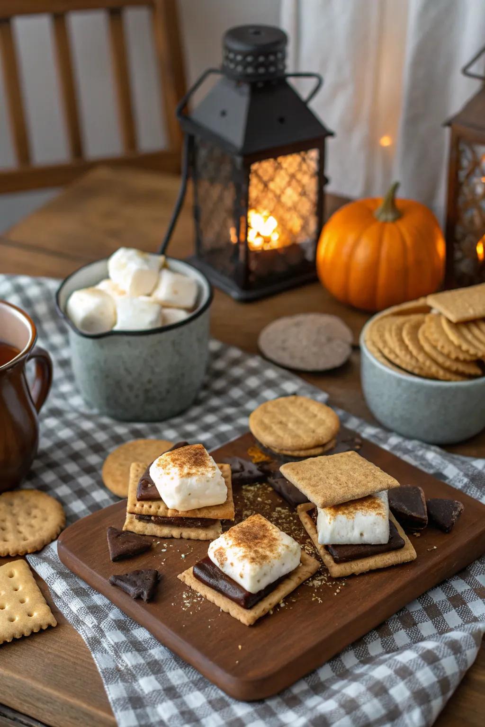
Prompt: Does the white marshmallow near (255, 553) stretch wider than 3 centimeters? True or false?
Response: true

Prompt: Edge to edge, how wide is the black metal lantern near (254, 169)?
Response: 10.6 centimeters

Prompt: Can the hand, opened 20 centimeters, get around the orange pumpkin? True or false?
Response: true

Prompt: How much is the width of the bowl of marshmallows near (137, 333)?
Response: 9.8 centimeters

